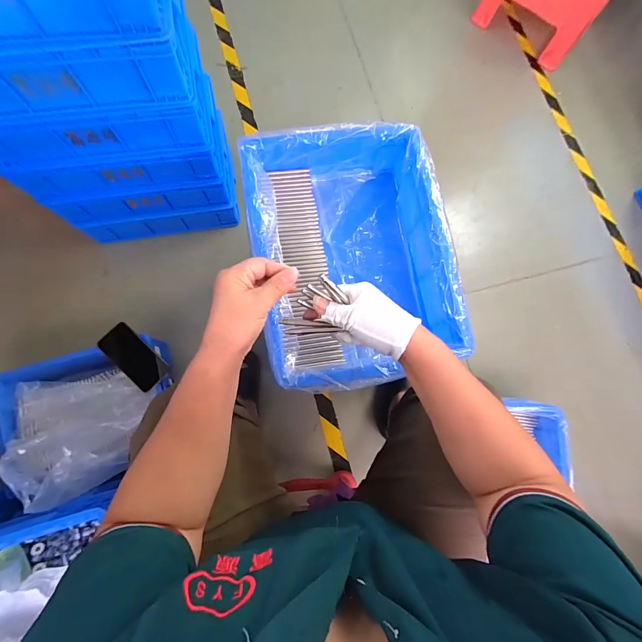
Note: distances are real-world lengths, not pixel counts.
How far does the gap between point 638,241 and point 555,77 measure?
25.47 inches

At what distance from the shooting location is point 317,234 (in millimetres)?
567

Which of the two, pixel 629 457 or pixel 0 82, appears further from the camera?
pixel 629 457

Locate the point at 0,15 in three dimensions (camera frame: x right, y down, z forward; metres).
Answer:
(-0.386, -0.368, 0.381)

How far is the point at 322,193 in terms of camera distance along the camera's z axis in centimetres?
62.0

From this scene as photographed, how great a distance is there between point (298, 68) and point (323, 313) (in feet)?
3.58

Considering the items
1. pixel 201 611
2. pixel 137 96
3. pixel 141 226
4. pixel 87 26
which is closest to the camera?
pixel 201 611

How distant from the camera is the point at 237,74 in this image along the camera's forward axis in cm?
100.1

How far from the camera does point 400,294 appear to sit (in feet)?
1.92

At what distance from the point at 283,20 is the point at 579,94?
1.05 m

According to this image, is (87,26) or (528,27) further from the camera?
(528,27)

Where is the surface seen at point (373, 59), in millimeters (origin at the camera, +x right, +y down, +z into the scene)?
(175, -865, 1045)

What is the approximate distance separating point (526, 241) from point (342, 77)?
31.89 inches

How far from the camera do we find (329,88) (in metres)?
1.05

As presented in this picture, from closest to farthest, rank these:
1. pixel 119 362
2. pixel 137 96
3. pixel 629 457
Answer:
1. pixel 137 96
2. pixel 119 362
3. pixel 629 457

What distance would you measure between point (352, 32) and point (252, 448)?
1332 mm

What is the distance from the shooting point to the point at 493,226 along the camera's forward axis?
99.4 cm

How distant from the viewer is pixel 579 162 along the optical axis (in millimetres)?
1003

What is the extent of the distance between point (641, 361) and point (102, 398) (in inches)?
54.98

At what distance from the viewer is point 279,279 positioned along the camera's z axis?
34.4cm

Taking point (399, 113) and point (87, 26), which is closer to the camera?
point (87, 26)

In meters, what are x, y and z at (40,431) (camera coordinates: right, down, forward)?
(-0.610, 0.240, 0.685)

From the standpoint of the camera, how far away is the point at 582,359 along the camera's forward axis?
958 millimetres
